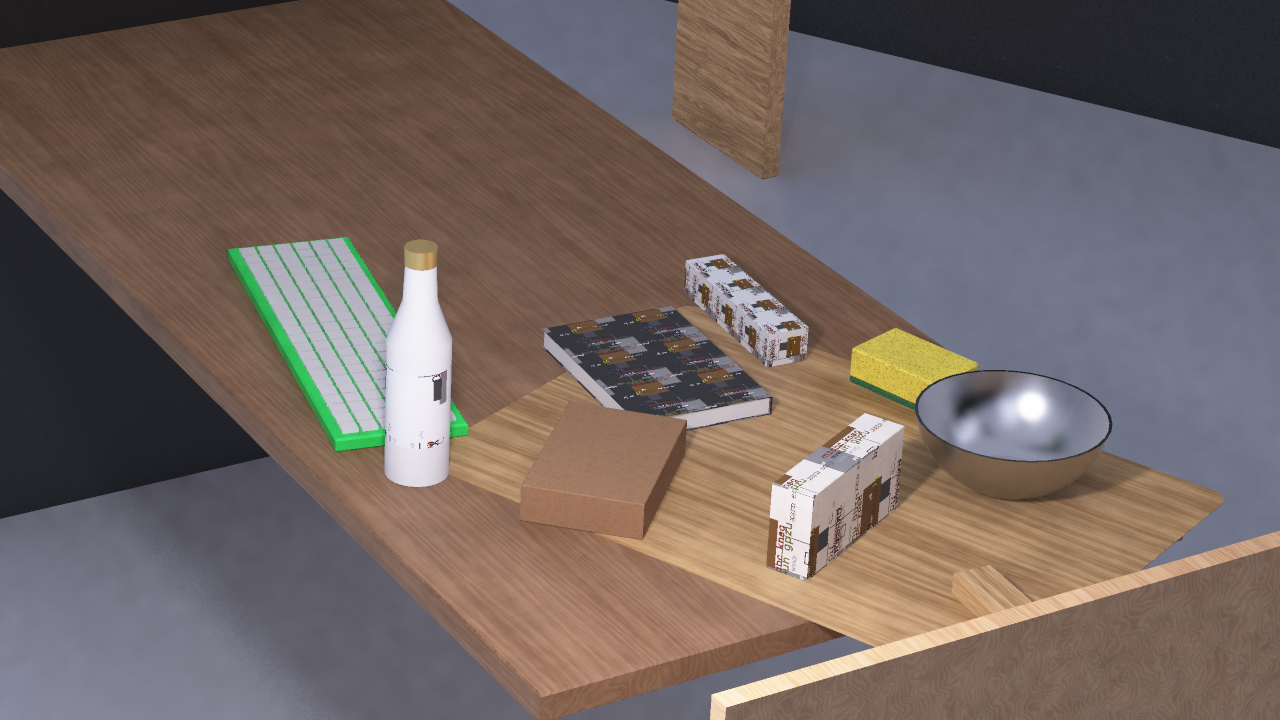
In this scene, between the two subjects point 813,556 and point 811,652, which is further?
point 811,652

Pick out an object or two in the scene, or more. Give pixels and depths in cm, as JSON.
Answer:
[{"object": "book", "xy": [657, 368], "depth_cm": 333.7}, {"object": "box", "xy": [746, 310], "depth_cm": 342.0}]

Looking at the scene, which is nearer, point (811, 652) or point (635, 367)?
point (635, 367)

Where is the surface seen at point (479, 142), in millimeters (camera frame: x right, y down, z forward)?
(-182, -247, 3866)

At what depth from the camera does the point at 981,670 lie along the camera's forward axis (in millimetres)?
2676

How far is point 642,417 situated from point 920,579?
333 mm

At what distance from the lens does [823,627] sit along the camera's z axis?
2979 millimetres

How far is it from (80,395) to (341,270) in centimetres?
90.7

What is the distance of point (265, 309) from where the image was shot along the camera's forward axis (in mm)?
3425

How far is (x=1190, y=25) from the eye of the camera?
559.9 centimetres

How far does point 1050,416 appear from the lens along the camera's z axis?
128.07 inches

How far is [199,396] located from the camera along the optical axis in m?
4.41

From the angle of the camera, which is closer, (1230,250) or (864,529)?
(864,529)

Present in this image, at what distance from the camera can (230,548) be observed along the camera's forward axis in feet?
14.06

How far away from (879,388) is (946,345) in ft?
5.11

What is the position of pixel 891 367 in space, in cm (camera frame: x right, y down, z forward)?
(24.6, 0.7, 333.0)

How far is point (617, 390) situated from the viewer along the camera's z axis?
329.1 centimetres

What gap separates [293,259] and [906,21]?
2.52 metres
